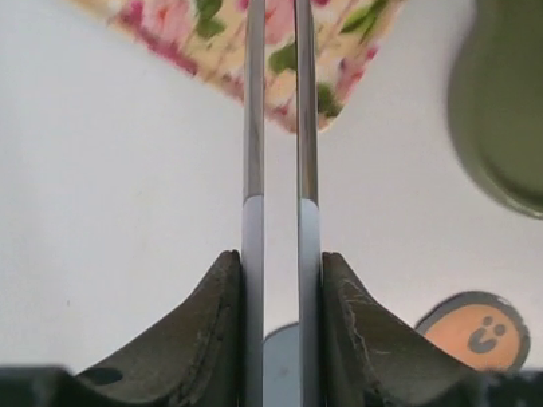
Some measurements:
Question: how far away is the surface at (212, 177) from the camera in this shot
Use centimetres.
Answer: 38.6 centimetres.

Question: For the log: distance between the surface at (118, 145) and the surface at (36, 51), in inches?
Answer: 3.0 inches.

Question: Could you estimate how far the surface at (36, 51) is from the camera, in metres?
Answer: 0.364 metres.

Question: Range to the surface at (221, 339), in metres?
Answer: 0.097 metres.

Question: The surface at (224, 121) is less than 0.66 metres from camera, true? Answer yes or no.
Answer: Yes.

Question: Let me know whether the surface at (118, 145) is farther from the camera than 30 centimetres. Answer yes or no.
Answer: Yes.

